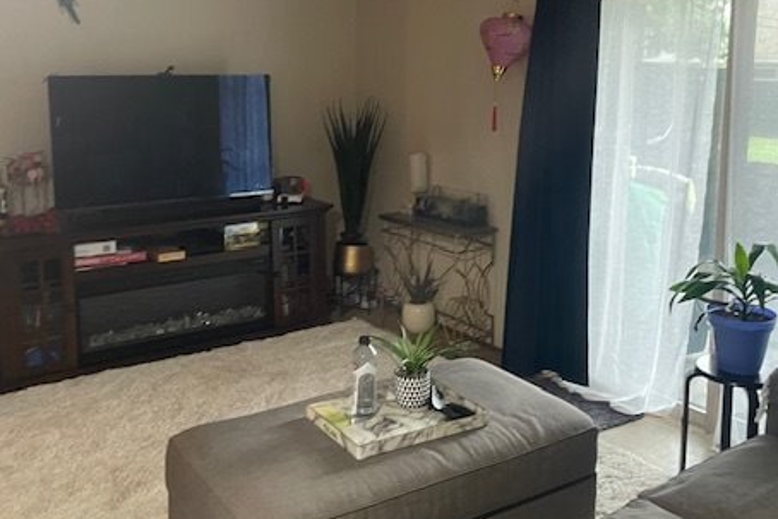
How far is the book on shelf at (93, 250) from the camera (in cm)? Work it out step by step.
Edges: (74, 252), (117, 245)
Real size ≈ 21.7 cm
Size in pixels = sqrt((117 - 74)^2 + (252 - 245)^2) = 44 px
Focal length ≈ 800 px
Distance from the camera = focal length * real size / size in pixels = 800 * 21.7 / 44 = 394.5 cm
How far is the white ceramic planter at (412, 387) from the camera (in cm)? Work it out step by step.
Edges: (413, 373), (413, 409)
Real size ≈ 11.0 cm
Size in pixels = 409 - 373 = 36 px
Distance from the camera = focal length * real size / size in pixels = 800 * 11.0 / 36 = 244.4 cm
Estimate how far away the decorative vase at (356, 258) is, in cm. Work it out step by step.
Edges: (335, 260), (374, 260)
Real size ≈ 24.2 cm
Size in pixels = 374 - 335 = 39 px
Distance from the camera = focal length * real size / size in pixels = 800 * 24.2 / 39 = 496.4 cm
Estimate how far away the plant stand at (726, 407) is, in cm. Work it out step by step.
Edges: (757, 377), (680, 472)
Real size ≈ 41.7 cm
Size in pixels = sqrt((757 - 680)^2 + (472 - 377)^2) = 122 px
Distance from the camera = focal length * real size / size in pixels = 800 * 41.7 / 122 = 273.4 cm
